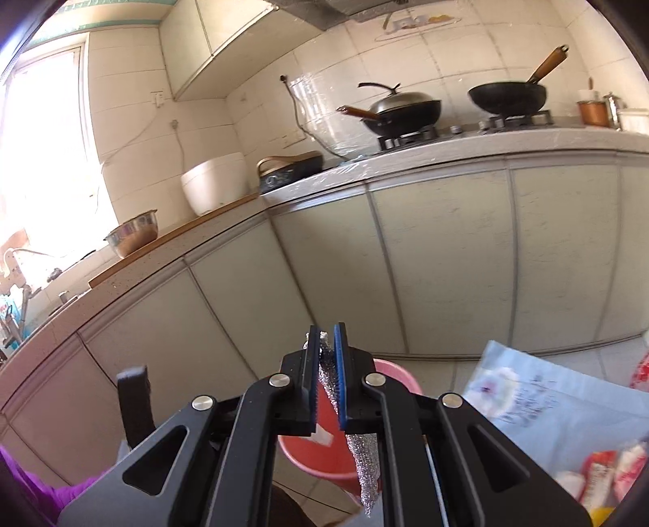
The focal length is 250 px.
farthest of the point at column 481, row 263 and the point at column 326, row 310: the point at column 326, row 310
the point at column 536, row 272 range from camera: 52.3 cm
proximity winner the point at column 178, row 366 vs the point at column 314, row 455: the point at column 314, row 455
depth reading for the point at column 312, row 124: 118.6 cm
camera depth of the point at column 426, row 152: 53.0 cm
